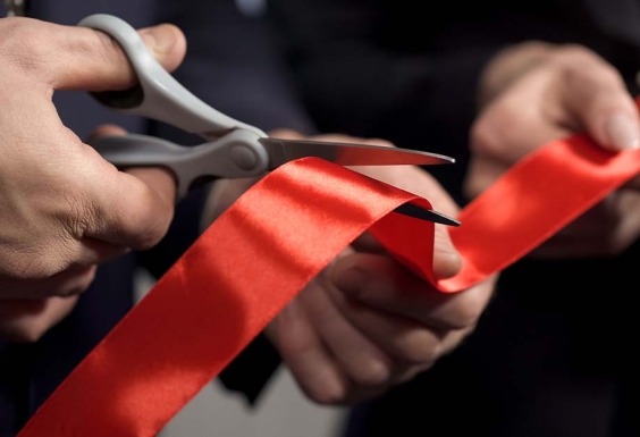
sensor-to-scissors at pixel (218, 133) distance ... 49 cm
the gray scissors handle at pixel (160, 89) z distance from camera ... 47 cm
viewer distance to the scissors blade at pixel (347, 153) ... 46 cm
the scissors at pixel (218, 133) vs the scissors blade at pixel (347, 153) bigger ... The scissors
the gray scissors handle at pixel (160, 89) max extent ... 10 cm
